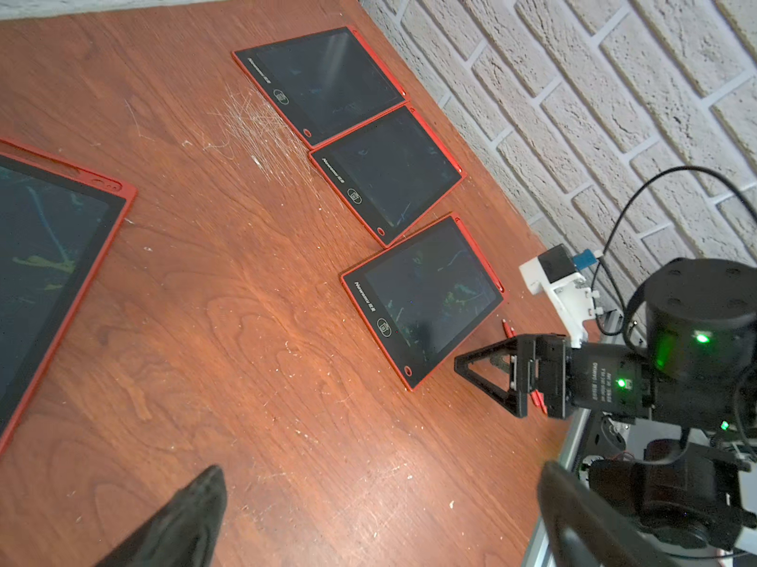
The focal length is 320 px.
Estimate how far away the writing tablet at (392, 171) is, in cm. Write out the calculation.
Actual span ≈ 14.0 cm
Opposite edges: (358, 129), (425, 212)
Apparent span = √((425 - 358)² + (212 - 129)²) = 107 px
Depth = focal length × actual span / apparent span = 320 × 14.0 / 107 = 41.9 cm
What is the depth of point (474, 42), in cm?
47.9
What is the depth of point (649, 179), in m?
0.442
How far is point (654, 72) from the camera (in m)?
0.381
